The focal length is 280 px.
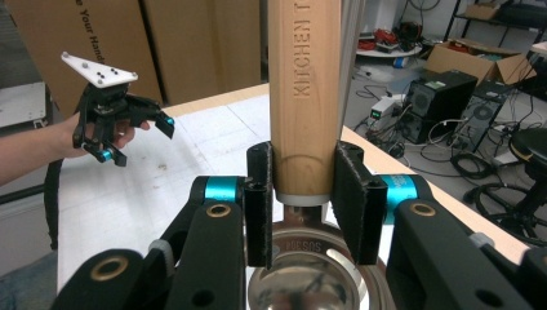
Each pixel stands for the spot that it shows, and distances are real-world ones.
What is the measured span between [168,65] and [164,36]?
188 millimetres

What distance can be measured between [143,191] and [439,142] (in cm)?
171.9

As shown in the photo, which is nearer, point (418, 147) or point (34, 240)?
point (34, 240)

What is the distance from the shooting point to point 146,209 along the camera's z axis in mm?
447

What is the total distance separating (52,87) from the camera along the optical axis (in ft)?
5.750

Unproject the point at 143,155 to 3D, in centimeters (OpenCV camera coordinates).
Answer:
(-26.0, 0.2, 56.2)

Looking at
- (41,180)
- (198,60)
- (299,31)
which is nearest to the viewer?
(299,31)

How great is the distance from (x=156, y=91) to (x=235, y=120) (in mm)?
1696

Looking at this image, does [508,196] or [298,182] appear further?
[508,196]

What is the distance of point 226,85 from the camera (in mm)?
2268

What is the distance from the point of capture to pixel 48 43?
1638 millimetres

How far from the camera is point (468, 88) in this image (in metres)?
1.593

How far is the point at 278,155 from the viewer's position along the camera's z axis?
9.7cm

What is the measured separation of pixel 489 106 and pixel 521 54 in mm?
1197

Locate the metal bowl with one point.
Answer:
(310, 271)

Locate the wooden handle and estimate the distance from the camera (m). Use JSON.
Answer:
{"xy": [303, 97], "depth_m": 0.090}

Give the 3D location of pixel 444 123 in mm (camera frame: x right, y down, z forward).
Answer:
(966, -176, 1572)

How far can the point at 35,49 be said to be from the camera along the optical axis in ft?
5.325

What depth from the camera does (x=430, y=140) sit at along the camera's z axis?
5.431 feet
